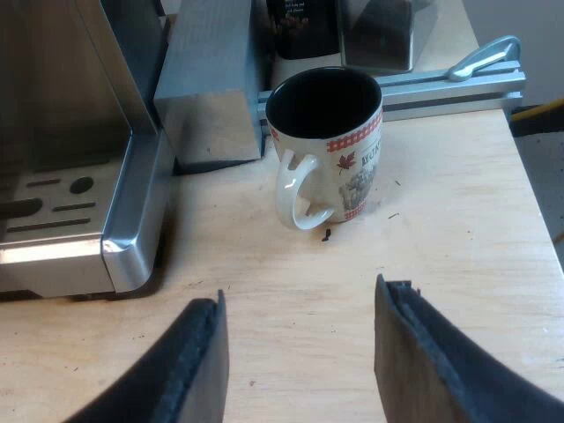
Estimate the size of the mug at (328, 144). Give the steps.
Actual size ≈ 11.9 cm
Edges: (320, 68), (336, 221)
Size in pixels = √((336 - 320)² + (221 - 68)²) = 154 px
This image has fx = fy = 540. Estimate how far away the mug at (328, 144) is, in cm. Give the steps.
Depth = focal length × actual size / size in pixels = 540 × 11.9 / 154 = 41.7 cm
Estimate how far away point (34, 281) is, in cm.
40.6
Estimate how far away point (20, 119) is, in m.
0.443
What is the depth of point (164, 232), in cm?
46.9
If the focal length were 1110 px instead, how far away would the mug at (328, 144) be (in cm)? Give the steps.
Depth = focal length × actual size / size in pixels = 1110 × 11.9 / 154 = 85.8 cm
